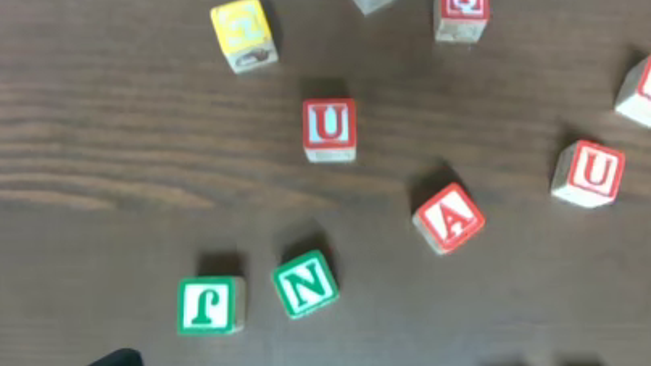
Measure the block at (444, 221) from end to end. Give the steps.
True size ≈ 3.4 cm
Opposite edges: (424, 237), (472, 201)
Size in pixels = √((472 - 424)² + (237 - 201)²) = 60 px
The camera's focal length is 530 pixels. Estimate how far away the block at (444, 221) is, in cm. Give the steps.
Distance = focal length × true size / size in pixels = 530 × 3.4 / 60 = 30.0 cm
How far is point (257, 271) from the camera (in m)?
0.32
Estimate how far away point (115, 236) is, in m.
0.32
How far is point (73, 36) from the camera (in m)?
0.33
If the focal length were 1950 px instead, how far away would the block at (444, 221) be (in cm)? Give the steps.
Distance = focal length × true size / size in pixels = 1950 × 3.4 / 60 = 110.5 cm
